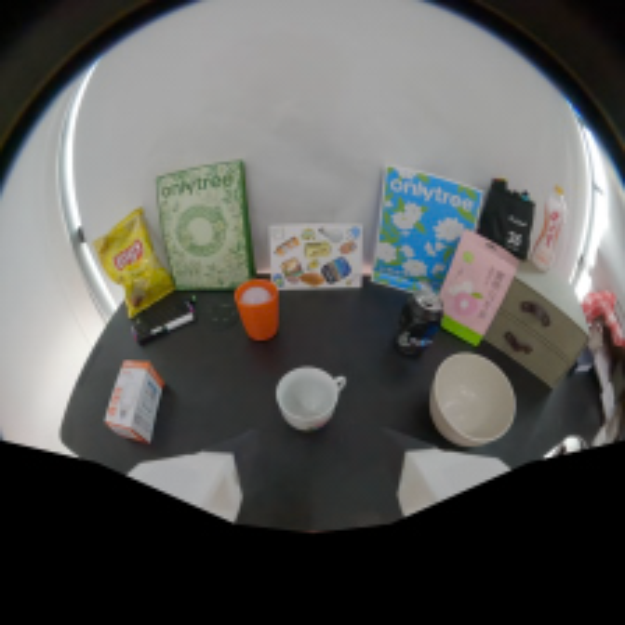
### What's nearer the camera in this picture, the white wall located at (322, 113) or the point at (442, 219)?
The white wall located at (322, 113).

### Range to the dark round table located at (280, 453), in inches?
11.3 in.

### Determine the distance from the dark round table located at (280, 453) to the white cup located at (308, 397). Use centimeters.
9.0 cm.

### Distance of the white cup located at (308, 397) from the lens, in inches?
13.1 in.

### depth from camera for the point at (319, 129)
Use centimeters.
36.3 cm.

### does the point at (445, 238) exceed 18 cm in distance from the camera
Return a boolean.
True

